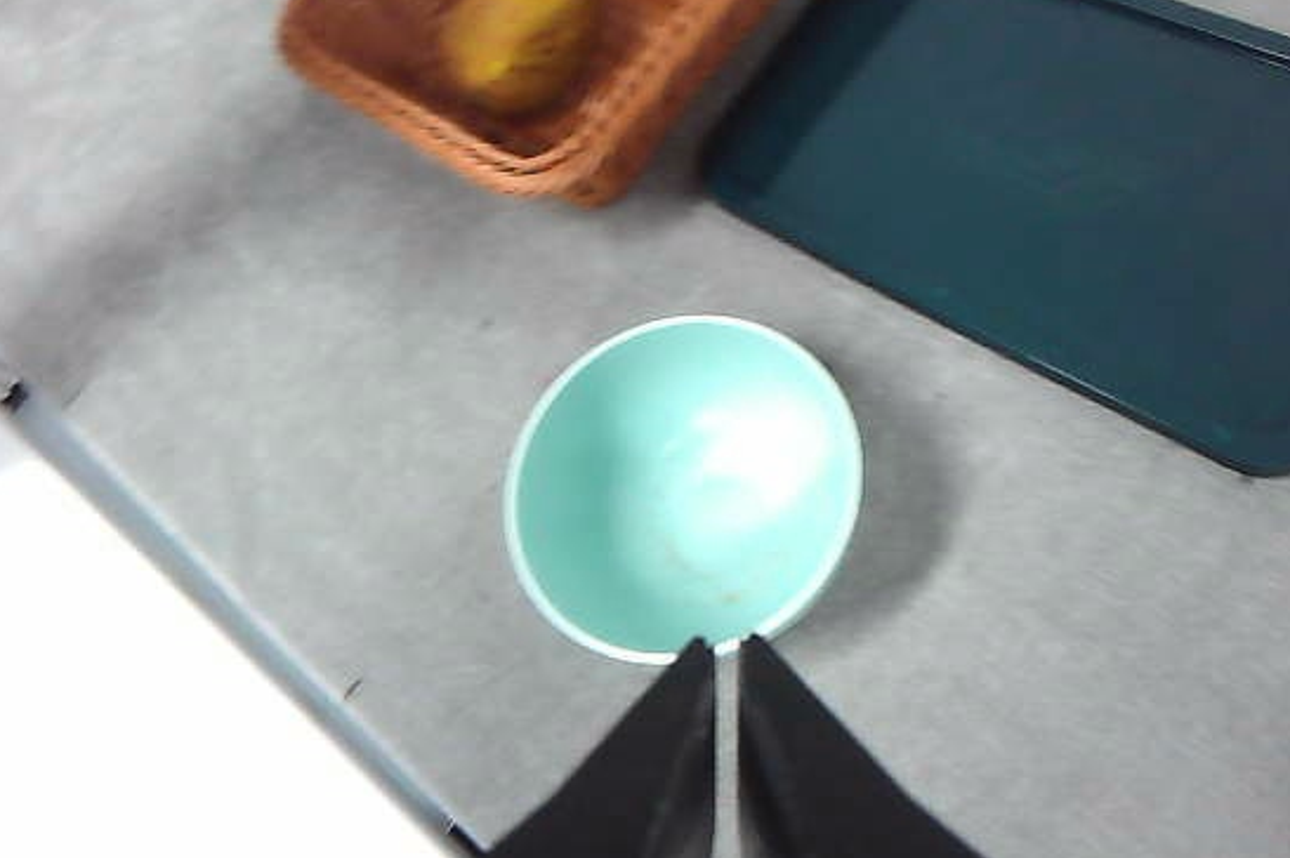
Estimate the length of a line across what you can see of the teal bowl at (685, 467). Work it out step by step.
Physical size ≈ 12.3 cm
Opposite edges: (505, 489), (859, 489)
Size in the image = 859 - 505 = 354 px
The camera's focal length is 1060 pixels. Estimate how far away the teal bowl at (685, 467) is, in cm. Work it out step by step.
Depth = focal length · physical size / size in the image = 1060 · 12.3 / 354 = 36.8 cm
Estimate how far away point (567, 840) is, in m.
0.080
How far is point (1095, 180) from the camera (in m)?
0.406
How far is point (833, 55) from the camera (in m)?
0.464
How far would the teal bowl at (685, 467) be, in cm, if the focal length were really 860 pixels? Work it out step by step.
Depth = focal length · physical size / size in the image = 860 · 12.3 / 354 = 29.9 cm
